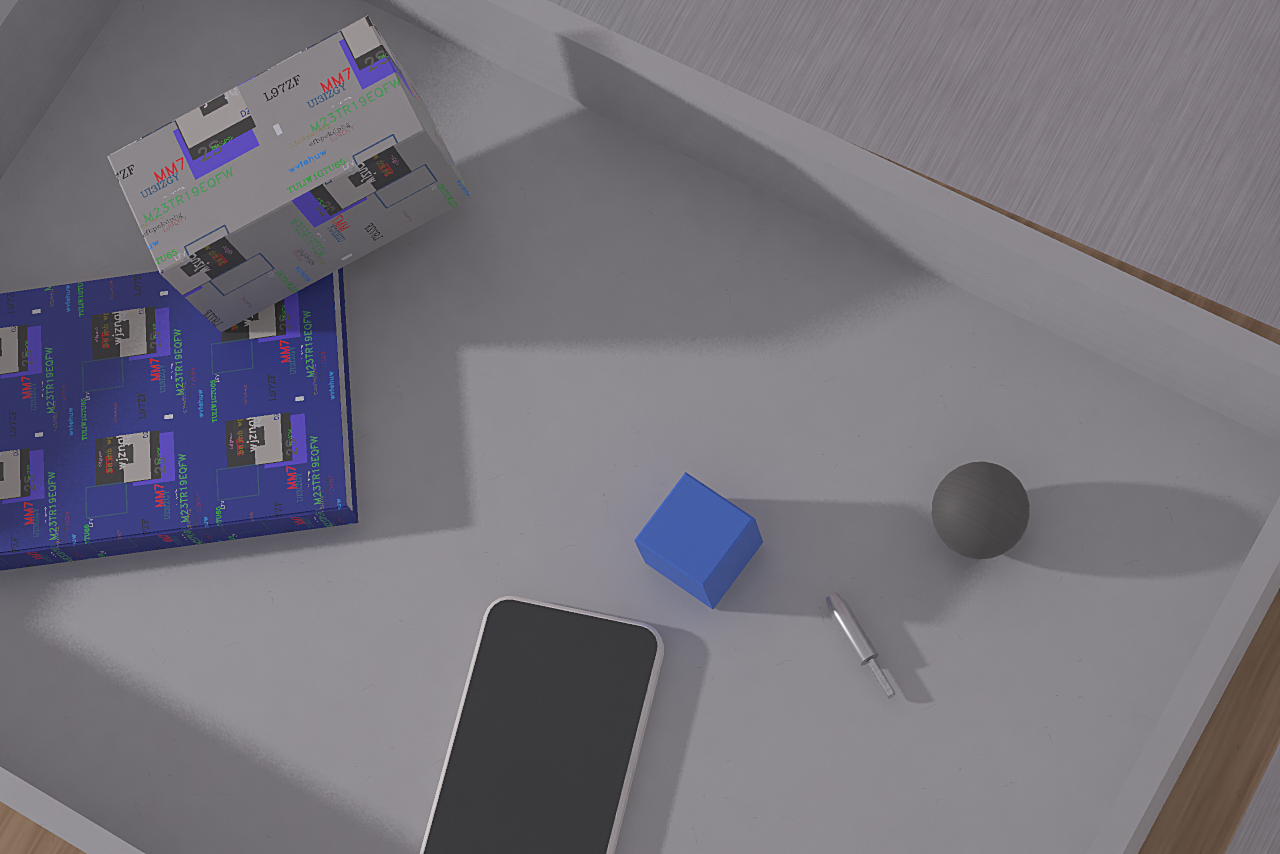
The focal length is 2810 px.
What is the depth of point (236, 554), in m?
1.208
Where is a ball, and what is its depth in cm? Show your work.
Location: (980, 510)
Edges: (932, 510), (1029, 510)
Size in pixels = 1029 - 932 = 97 px
Real size ~ 3.9 cm
Depth = focal length * real size / size in pixels = 2810 * 3.9 / 97 = 113.0 cm
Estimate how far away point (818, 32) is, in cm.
213.0
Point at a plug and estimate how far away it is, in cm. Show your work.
Location: (857, 639)
Edges: (831, 595), (891, 696)
Size in pixels = sqrt((891 - 831)**2 + (696 - 595)**2) = 117 px
Real size ~ 4.9 cm
Depth = focal length * real size / size in pixels = 2810 * 4.9 / 117 = 117.7 cm
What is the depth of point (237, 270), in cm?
117.6
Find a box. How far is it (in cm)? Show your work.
Location: (289, 176)
Edges: (150, 251), (424, 103)
Size in pixels = sqrt((424 - 150)**2 + (251 - 103)**2) = 311 px
Real size ~ 12.8 cm
Depth = focal length * real size / size in pixels = 2810 * 12.8 / 311 = 115.7 cm
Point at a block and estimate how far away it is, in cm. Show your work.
Location: (699, 540)
Edges: (657, 509), (741, 571)
Size in pixels = sqrt((741 - 657)**2 + (571 - 509)**2) = 104 px
Real size ~ 4.5 cm
Depth = focal length * real size / size in pixels = 2810 * 4.5 / 104 = 121.6 cm
